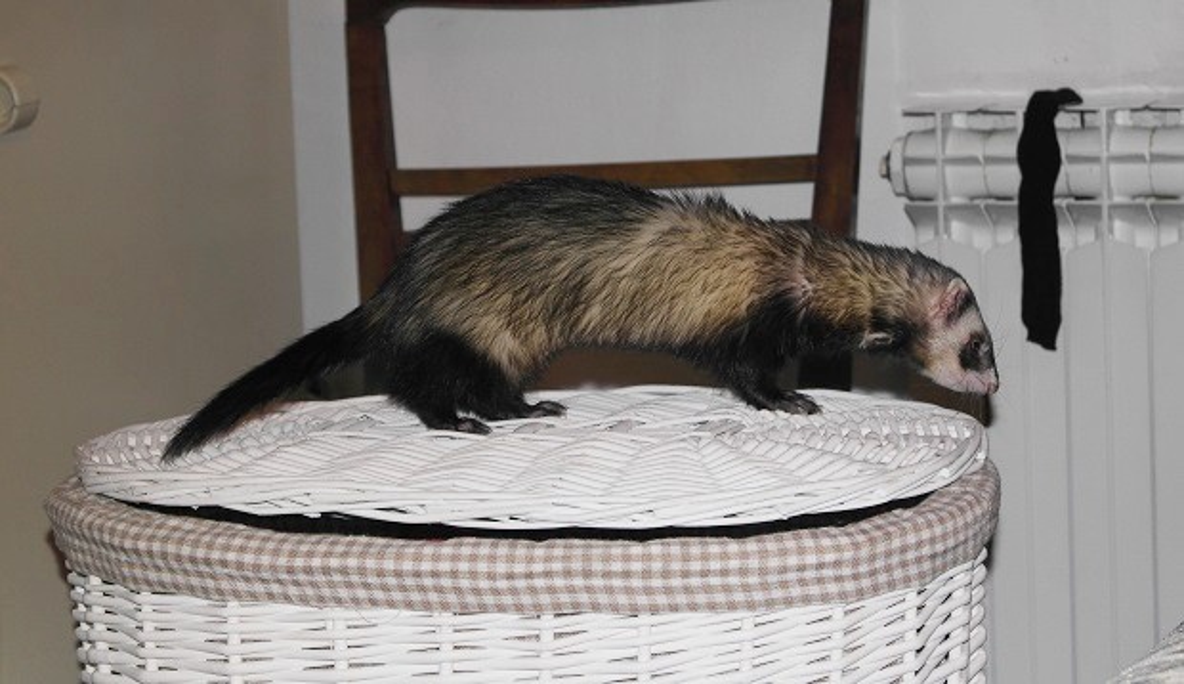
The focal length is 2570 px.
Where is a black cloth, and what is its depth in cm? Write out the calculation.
Position in the image: (1041, 214)
Edge pixels: (1039, 344), (1041, 90)
Apparent size = √((1041 - 1039)² + (344 - 90)²) = 254 px
True size ≈ 17.2 cm
Depth = focal length · true size / apparent size = 2570 · 17.2 / 254 = 174.0 cm
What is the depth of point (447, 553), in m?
1.209
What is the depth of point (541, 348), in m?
1.493
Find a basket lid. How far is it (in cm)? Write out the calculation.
Position in the image: (558, 463)
Edge pixels: (84, 470), (978, 455)
Apparent size = √((978 - 84)² + (470 - 455)²) = 894 px
True size ≈ 44.8 cm
Depth = focal length · true size / apparent size = 2570 · 44.8 / 894 = 128.8 cm
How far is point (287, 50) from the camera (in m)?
2.007
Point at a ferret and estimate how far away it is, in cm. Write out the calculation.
Position in the image: (617, 297)
Edge pixels: (170, 440), (967, 285)
Apparent size = √((967 - 170)² + (440 - 285)²) = 812 px
True size ≈ 47.8 cm
Depth = focal length · true size / apparent size = 2570 · 47.8 / 812 = 151.3 cm
